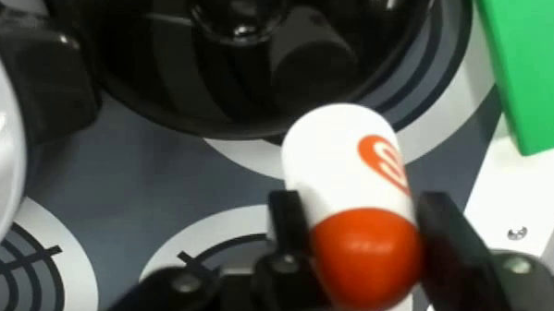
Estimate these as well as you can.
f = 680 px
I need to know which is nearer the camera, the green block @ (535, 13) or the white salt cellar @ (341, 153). The white salt cellar
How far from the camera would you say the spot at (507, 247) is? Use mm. 278 millimeters
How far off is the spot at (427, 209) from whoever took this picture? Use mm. 163 millimeters
